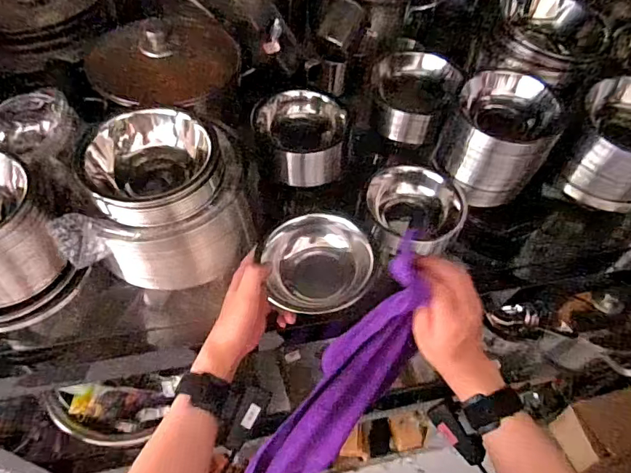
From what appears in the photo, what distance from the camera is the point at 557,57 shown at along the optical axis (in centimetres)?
68.1

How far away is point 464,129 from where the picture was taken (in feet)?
1.936

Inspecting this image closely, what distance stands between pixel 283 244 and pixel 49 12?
568 mm

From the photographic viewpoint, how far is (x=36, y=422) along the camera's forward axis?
0.780m

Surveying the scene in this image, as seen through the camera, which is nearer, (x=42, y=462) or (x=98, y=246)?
(x=98, y=246)

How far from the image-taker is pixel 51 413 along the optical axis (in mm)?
780

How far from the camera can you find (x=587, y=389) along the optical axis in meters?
1.237

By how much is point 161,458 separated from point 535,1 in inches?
29.93

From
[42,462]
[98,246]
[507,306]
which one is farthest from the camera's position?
[507,306]

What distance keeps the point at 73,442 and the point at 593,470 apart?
1285 millimetres

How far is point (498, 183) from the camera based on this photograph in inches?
24.58

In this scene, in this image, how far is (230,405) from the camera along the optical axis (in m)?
0.477

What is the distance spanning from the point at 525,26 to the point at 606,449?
3.624 ft

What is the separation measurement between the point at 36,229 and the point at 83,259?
0.059 meters

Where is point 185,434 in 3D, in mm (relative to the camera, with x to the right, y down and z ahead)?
(-126, 193, 440)

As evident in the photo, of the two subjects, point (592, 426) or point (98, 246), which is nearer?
point (98, 246)

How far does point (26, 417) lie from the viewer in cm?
77.2

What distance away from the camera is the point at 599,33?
2.215 ft

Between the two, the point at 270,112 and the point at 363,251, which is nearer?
the point at 363,251

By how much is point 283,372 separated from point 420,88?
0.614 metres

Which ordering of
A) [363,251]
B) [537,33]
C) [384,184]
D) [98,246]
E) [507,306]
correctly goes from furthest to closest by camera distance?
[507,306]
[537,33]
[384,184]
[363,251]
[98,246]

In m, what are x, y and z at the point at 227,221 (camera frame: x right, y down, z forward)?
(-0.100, -0.017, 0.531)

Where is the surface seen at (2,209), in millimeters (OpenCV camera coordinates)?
(-318, -27, 469)
